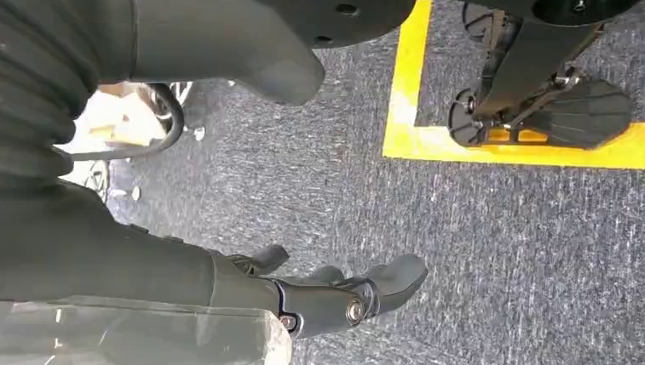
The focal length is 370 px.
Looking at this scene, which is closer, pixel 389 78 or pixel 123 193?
pixel 389 78

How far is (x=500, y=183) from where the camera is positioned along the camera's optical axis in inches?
23.59

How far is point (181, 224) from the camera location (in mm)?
1260

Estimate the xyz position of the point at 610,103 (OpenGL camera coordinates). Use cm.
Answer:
(40.0, 11.0, -49.9)

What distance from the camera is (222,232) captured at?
1098 millimetres

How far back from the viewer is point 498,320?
22.72 inches

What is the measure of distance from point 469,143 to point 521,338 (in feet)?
1.04

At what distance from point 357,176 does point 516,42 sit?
1.728 ft

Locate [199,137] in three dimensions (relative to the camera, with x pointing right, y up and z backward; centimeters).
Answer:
(-41.4, 15.3, -124.9)

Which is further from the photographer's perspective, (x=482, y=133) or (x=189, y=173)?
(x=189, y=173)

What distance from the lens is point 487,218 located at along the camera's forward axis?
0.61 meters

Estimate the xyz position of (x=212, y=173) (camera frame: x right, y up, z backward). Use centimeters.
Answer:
(-34.8, 3.0, -117.3)

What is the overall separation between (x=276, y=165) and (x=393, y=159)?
34.9 cm

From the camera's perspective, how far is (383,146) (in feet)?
2.49

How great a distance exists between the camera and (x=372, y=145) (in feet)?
2.55

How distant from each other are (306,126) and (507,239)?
0.52 meters

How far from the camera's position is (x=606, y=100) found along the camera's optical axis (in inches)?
19.77

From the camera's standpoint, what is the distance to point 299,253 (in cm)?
87.5

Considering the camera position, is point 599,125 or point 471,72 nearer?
point 599,125

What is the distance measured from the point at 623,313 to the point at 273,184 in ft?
2.43

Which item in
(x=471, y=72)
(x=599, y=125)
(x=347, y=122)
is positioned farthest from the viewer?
(x=347, y=122)

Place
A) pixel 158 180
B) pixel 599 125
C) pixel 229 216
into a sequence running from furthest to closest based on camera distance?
1. pixel 158 180
2. pixel 229 216
3. pixel 599 125

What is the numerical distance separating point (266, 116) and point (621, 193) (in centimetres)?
80.2
